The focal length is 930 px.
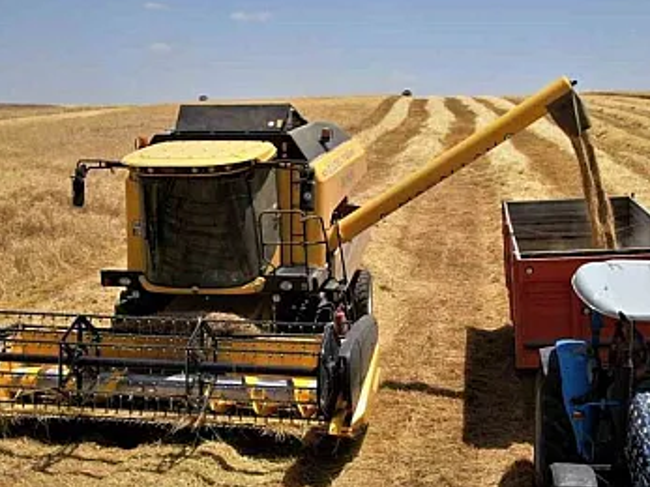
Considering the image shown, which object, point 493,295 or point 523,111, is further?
point 493,295

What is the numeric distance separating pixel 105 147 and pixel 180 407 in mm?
27982

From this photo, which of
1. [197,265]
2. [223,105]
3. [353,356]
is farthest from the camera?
[223,105]

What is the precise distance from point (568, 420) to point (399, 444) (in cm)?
201

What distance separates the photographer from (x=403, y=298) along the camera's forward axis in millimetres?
12768

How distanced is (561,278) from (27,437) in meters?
4.88

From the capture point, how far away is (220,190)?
8673 mm

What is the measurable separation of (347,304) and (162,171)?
2654 millimetres

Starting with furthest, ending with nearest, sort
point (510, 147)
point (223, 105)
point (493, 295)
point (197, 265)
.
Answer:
point (510, 147) → point (493, 295) → point (223, 105) → point (197, 265)

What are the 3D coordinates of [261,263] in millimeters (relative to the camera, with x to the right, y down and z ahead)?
(-603, 188, 8907)

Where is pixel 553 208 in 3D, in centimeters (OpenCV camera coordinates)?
(295, -45, 1188)

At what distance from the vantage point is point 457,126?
3953 centimetres

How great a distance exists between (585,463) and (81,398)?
4160 mm

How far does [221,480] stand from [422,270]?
7853 mm

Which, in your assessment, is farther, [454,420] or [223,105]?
[223,105]

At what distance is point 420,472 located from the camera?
7.35 meters

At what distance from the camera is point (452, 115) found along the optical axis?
151 feet

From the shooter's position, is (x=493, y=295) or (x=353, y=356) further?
(x=493, y=295)

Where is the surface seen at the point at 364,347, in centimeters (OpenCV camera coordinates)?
(34, 89, 795)

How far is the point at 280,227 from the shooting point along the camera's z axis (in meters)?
9.18

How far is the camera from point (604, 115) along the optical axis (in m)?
42.2

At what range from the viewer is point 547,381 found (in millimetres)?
6499

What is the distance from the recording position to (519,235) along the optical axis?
11.8 metres
